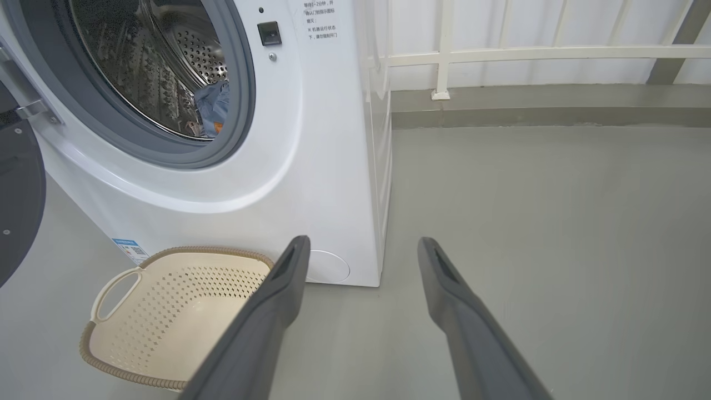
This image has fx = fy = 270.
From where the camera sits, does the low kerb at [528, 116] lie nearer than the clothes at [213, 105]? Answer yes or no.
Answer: no
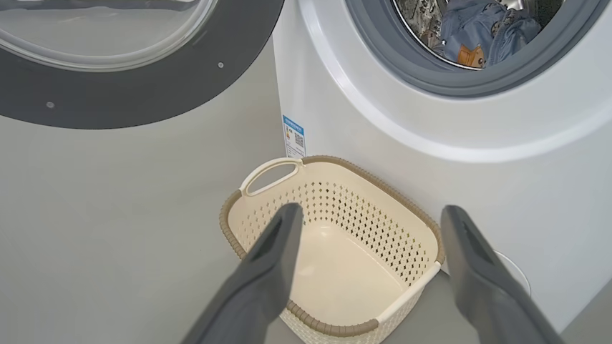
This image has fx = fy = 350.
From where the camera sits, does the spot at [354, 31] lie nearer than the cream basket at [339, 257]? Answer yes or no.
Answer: yes
